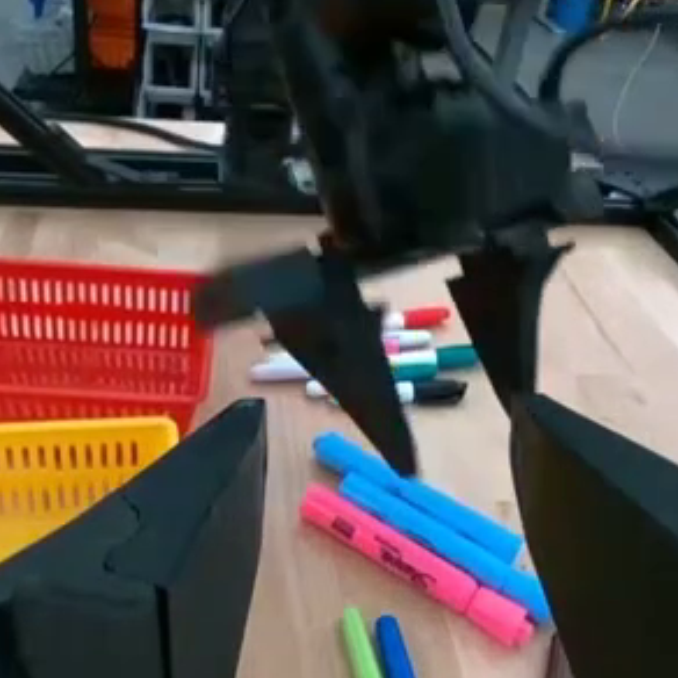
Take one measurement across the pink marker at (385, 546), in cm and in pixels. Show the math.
Actual span ~ 12.2 cm
Edge pixels: (305, 496), (529, 636)
Span in pixels = sqrt((529 - 305)**2 + (636 - 496)**2) = 264 px
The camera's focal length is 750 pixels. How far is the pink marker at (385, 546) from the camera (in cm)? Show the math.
Distance = focal length * actual span / span in pixels = 750 * 12.2 / 264 = 34.7 cm
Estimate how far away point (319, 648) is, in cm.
32.9
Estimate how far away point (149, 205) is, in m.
0.620
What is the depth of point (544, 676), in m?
0.329
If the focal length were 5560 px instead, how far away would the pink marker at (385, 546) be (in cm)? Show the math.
Distance = focal length * actual span / span in pixels = 5560 * 12.2 / 264 = 256.9 cm
